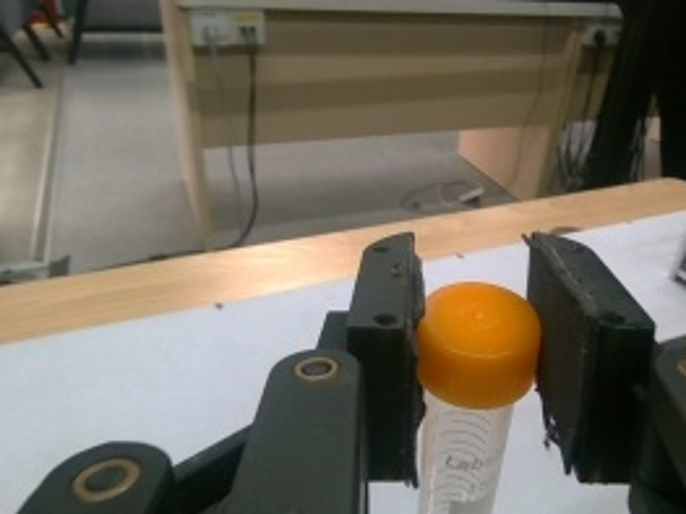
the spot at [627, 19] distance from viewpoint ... 136.9 cm.
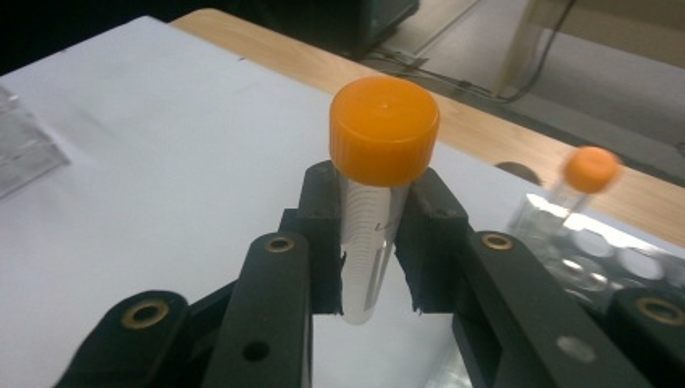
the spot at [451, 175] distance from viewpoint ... 32.2 cm.
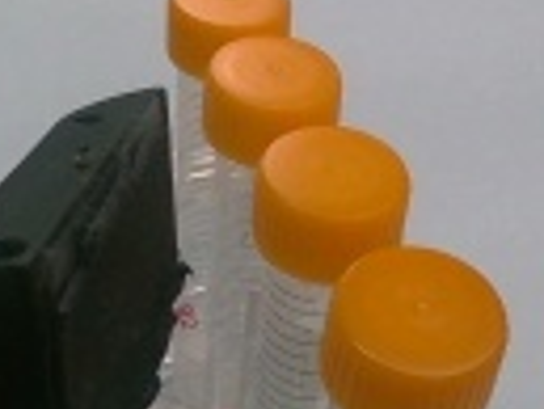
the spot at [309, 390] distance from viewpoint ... 13.9 cm.
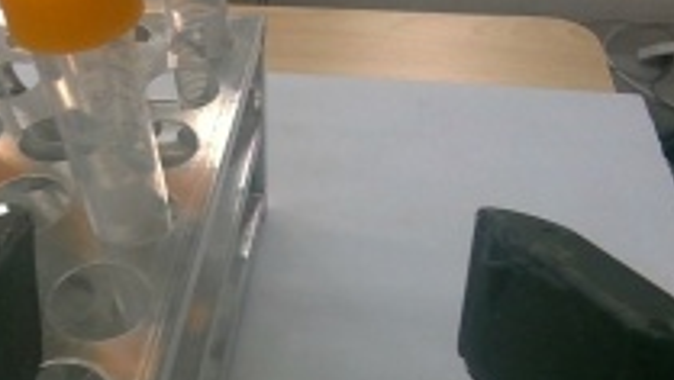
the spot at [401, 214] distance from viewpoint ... 25.6 cm.
